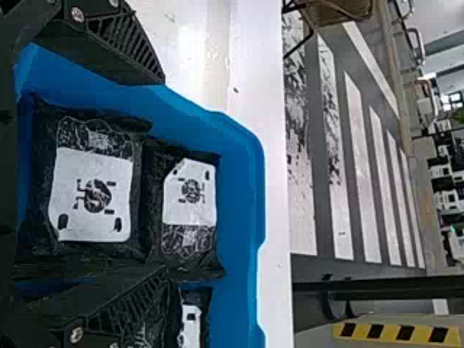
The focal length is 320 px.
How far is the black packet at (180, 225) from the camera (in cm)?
31.5
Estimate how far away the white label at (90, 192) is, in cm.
23.5
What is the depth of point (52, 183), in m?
0.21
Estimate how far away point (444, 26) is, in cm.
667.0
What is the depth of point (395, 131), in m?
5.94
